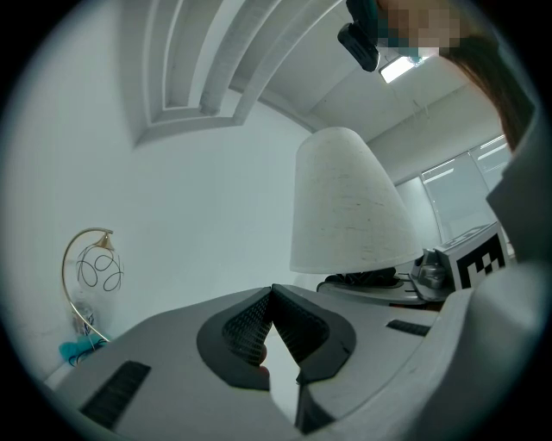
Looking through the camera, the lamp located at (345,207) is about 9.7 cm away.
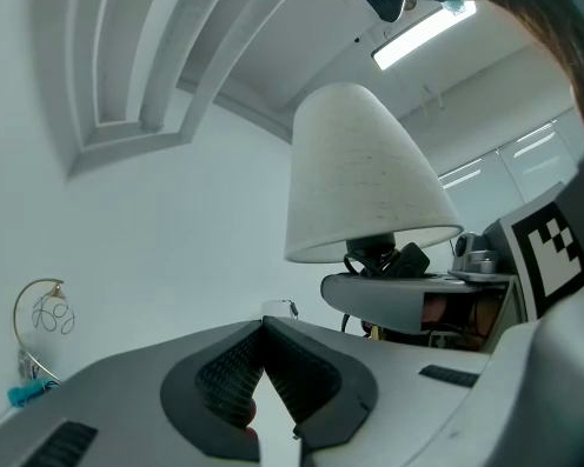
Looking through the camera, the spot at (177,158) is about 77.6 cm away.
